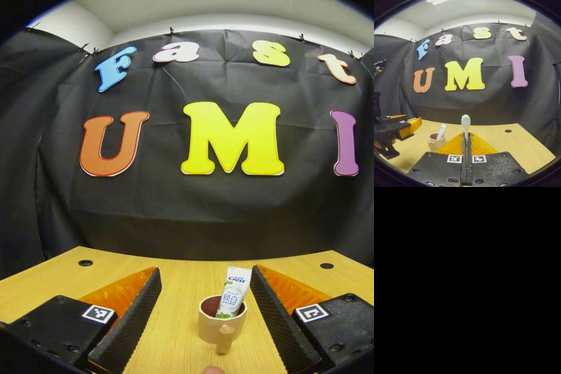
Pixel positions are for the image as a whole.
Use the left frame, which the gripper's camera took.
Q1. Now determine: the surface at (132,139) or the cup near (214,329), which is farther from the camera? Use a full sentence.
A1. Checking the surface at (132,139) against the cup near (214,329), the farther from the camera turns out to be the surface at (132,139).

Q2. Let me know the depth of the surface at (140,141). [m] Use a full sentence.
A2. The surface at (140,141) lies at roughly 0.605 meters from the camera.

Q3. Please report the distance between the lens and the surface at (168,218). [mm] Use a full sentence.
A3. Measured from the camera, the surface at (168,218) is 559 millimeters away.

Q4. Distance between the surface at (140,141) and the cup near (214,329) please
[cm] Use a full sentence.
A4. In the real scene, the surface at (140,141) and the cup near (214,329) are separated by 62.3 centimeters, point to point.

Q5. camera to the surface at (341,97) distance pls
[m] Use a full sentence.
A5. The z-distance from the camera to the surface at (341,97) is 0.473 meters.

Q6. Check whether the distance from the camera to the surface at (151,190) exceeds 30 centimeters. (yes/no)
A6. Yes.

